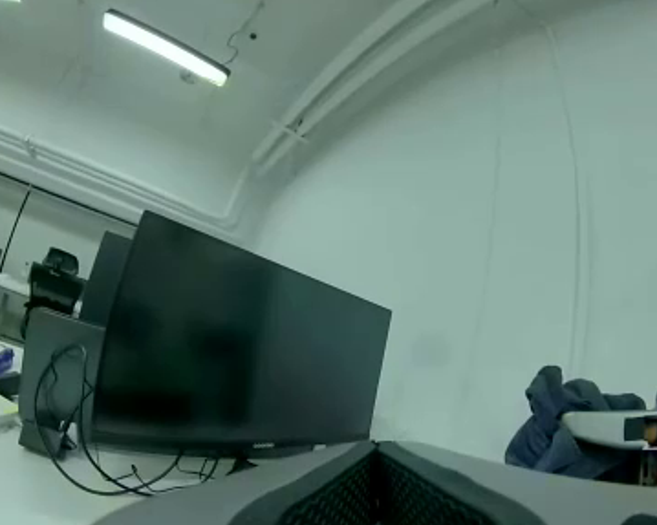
1. Would the cloth at x=540, y=438 be farther from the viewpoint than the point at x=286, y=203?
no
2. Tell me the distance from the viewpoint to the monitor at x=235, y=335. Reply in plain English.
The distance between the lens and the monitor at x=235, y=335 is 19 inches.
3. What depth does the camera see the point at x=302, y=125 at? Reply in plain English.
The camera depth at the point at x=302, y=125 is 98 inches.
4. Taking 20 inches as the threshold, is the point at x=443, y=302 beyond it from the camera?
yes
5. Taking the point at x=288, y=355 as the closer one, how much farther is the point at x=365, y=231? Reply in plain English.
The distance from the camera to the point at x=365, y=231 exceeds that to the point at x=288, y=355 by 40 inches.
